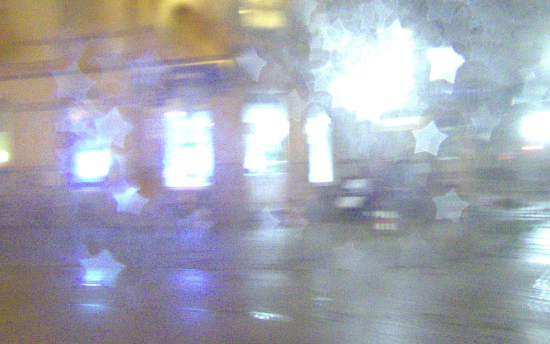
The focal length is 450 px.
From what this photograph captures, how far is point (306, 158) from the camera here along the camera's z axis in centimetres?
1296

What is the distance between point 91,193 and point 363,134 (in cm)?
990

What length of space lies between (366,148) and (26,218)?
11757 mm

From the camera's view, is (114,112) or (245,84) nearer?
(245,84)

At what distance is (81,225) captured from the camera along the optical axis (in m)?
13.6

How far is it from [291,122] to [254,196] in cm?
230

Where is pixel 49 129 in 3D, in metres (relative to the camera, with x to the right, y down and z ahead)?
(-6.86, -1.25, 14.06)

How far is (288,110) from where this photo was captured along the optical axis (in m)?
12.7

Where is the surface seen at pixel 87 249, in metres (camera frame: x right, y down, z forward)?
(-3.98, 1.60, 9.79)

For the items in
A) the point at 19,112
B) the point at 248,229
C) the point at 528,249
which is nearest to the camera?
the point at 528,249

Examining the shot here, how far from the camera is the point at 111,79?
44.1ft

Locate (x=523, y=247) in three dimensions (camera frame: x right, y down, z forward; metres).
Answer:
(4.69, 1.38, 8.38)

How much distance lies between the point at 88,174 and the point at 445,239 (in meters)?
10.7

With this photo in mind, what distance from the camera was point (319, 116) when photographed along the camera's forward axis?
15.0m

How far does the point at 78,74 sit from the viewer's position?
13.7m

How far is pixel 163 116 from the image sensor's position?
1034cm

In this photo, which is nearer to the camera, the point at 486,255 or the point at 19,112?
the point at 486,255

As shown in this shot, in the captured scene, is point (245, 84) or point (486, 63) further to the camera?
point (245, 84)

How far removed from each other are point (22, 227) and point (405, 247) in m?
11.5

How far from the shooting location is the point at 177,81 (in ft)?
40.1

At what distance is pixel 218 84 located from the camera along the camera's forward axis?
1242cm

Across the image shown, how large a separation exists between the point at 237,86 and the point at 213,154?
1.92 meters

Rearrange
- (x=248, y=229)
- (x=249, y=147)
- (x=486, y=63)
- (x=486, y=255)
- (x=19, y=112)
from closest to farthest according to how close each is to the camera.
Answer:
(x=486, y=255) → (x=486, y=63) → (x=248, y=229) → (x=249, y=147) → (x=19, y=112)
